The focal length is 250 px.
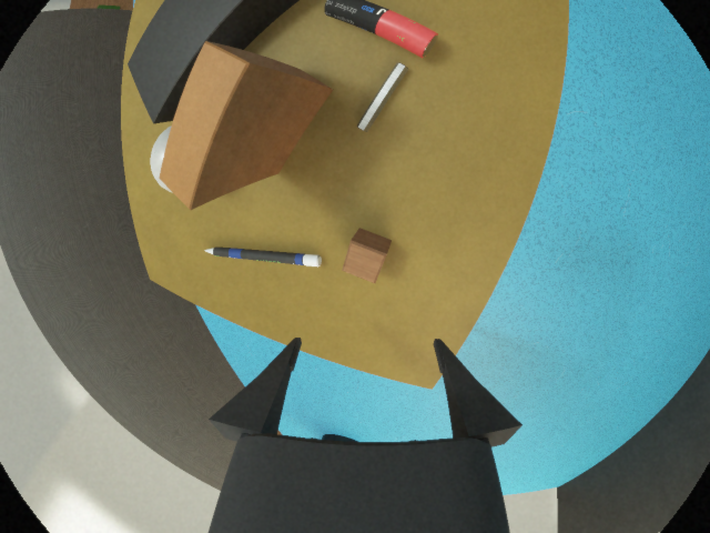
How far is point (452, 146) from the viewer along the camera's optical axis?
0.129 metres

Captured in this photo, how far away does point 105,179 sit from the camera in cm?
33.4

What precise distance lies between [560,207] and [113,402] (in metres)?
0.805

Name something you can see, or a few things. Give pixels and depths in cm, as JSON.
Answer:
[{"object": "pen", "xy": [267, 255], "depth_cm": 19.7}, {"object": "battery", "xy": [384, 24], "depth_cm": 8.8}, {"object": "box", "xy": [236, 122], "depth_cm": 8.2}, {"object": "cube", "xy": [366, 254], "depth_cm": 15.4}]

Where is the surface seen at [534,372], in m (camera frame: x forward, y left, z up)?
(0.195, -0.182, -0.108)

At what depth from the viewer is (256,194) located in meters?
0.181

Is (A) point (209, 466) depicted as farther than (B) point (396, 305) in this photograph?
Yes

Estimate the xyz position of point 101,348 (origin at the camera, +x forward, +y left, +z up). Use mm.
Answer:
(329, 555, -179)

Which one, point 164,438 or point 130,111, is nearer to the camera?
point 130,111

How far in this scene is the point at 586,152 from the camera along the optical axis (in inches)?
3.95

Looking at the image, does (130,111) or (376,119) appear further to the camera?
(130,111)

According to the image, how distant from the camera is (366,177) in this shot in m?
0.153

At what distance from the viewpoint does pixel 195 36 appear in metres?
0.088

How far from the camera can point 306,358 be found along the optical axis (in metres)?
0.269

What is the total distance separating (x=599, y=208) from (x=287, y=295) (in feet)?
0.872

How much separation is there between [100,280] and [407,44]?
25.36 inches

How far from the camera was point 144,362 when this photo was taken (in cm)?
43.9

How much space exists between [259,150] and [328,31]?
0.092m
